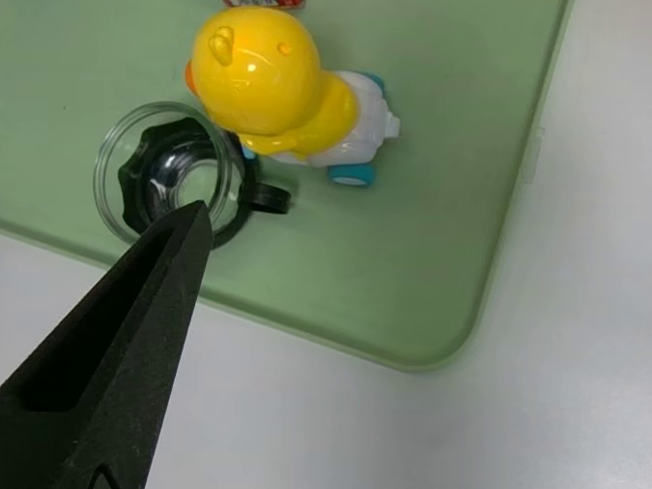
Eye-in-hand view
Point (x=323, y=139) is 2 inches above the work surface.
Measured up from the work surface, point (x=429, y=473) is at 0 inches.
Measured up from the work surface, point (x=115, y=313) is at 10 inches.
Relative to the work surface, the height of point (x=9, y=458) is 11 inches.
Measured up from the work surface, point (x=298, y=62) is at 4 inches.
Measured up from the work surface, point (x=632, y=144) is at 0 inches.
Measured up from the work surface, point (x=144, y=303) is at 10 inches.
